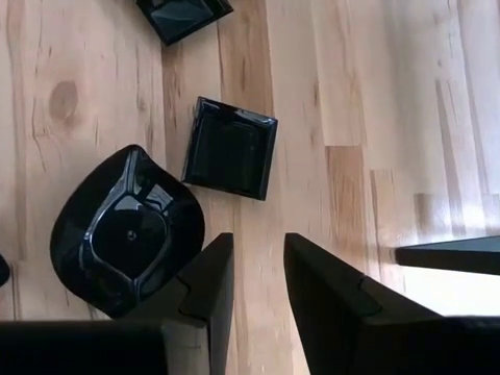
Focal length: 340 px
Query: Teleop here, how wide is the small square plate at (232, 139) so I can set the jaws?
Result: It measures about 0.060 m.
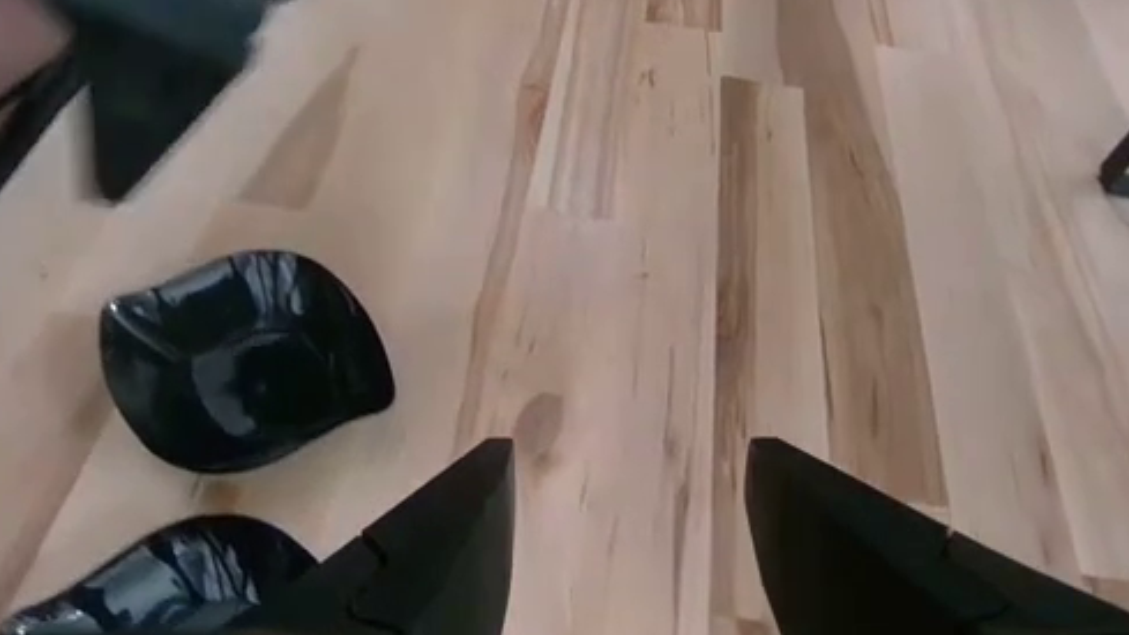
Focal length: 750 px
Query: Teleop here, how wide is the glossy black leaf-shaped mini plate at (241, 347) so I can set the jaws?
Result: It measures about 0.087 m.
